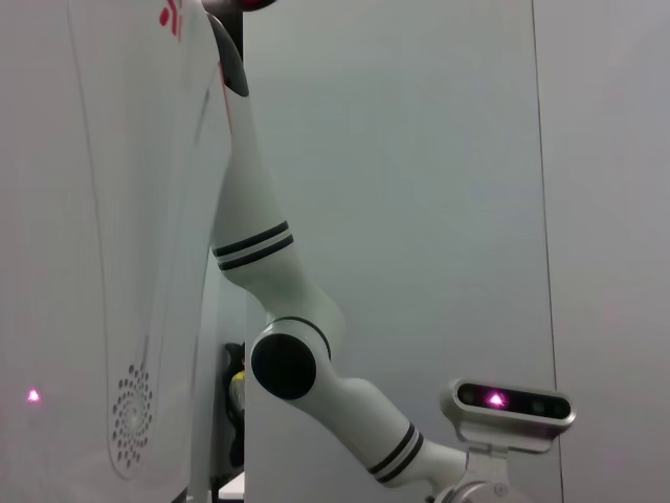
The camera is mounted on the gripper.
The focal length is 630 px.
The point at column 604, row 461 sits 77.3 cm from the camera.
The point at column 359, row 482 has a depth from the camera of 79.8 cm.
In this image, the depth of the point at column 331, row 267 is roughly 83.1 cm.
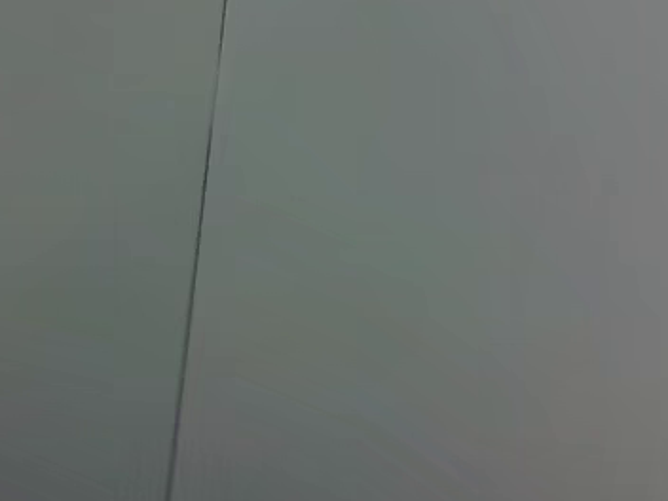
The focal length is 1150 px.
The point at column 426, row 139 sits 79.1 cm from the camera.
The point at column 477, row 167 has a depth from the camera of 79.8 cm.
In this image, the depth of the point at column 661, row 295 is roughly 82.4 cm.
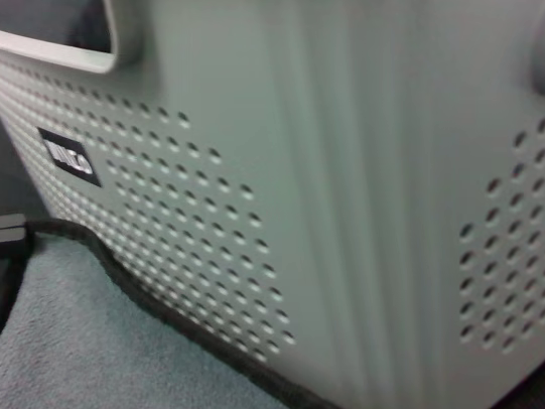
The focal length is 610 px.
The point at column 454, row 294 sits 18.5 cm from the camera.
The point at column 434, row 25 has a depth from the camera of 13.3 cm.
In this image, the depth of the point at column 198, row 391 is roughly 27.3 cm.
